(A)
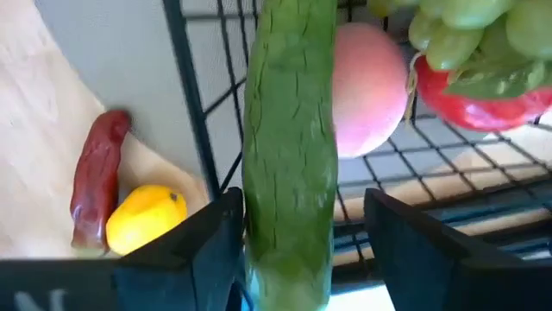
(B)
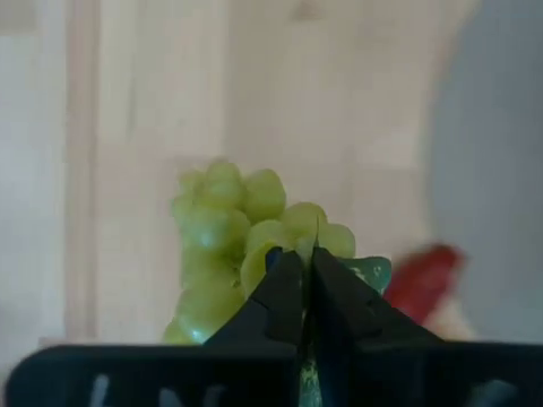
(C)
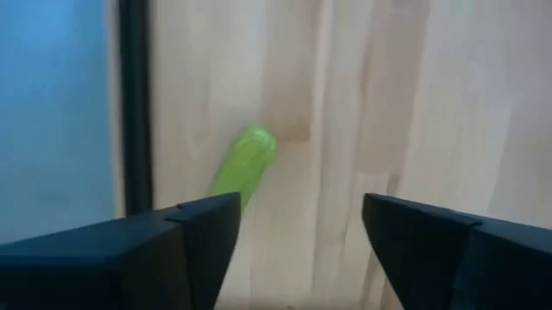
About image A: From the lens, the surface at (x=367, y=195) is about 4.0 in away.
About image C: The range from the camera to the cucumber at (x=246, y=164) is 9.2 in.
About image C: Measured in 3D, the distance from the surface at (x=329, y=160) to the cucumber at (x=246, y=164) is 3.3 in.
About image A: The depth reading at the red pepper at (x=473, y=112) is 5.7 in.
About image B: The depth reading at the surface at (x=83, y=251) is 10.6 in.
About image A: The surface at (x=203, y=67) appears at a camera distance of 7.9 in.
